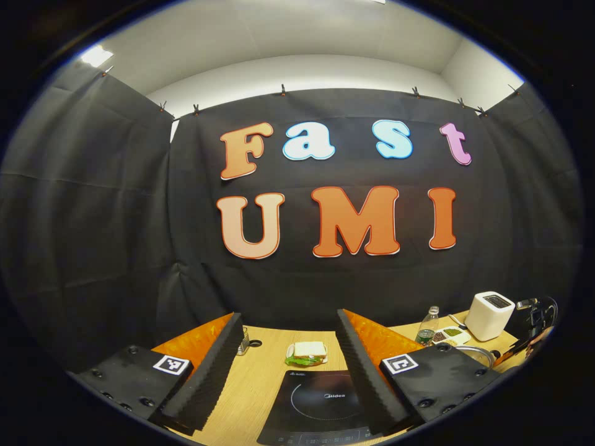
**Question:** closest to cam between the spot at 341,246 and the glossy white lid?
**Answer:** no glossy white lid visible

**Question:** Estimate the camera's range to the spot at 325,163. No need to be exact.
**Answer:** roughly 74 cm

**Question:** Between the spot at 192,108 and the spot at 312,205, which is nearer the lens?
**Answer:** the spot at 312,205

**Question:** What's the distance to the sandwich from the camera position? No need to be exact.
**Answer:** roughly 48 cm

